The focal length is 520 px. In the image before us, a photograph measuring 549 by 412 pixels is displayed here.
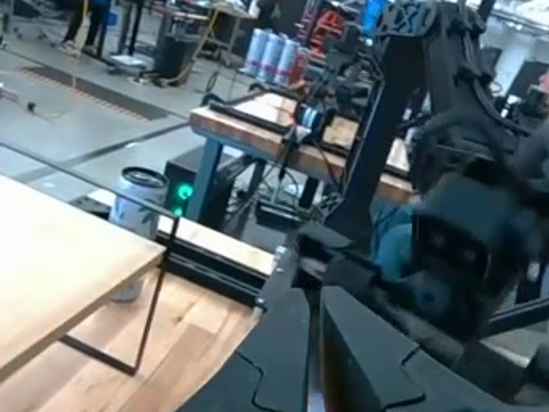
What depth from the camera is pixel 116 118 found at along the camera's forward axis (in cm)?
422.9

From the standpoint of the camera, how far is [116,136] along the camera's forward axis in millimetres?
3839

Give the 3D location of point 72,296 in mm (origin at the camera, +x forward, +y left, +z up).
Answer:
(364, 145, -65)

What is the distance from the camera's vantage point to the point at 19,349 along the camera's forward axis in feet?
0.986

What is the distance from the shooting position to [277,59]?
196.1cm

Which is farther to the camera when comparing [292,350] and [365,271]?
[365,271]

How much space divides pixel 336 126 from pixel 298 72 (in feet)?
0.843

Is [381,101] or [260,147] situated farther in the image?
[260,147]

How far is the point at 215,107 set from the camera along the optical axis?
1.908 metres

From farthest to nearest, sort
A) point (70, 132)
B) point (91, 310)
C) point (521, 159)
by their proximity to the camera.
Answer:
point (70, 132) > point (91, 310) > point (521, 159)

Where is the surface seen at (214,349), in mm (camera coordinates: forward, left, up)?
(599, 71, -169)

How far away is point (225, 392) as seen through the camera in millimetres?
63

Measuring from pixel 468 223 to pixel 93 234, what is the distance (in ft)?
1.047

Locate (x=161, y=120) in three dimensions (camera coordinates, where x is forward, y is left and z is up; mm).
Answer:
(4425, 969, 732)

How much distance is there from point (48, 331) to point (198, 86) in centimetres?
557.2

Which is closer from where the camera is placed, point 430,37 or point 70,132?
point 430,37

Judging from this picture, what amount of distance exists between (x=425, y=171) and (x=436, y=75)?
116mm

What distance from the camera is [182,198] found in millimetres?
2326

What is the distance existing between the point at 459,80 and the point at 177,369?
40.0 centimetres

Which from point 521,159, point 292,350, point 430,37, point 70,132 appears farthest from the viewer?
point 70,132

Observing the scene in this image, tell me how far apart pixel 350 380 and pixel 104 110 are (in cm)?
459.6

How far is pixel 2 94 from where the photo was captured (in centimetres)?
386.1

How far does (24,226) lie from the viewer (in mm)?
432
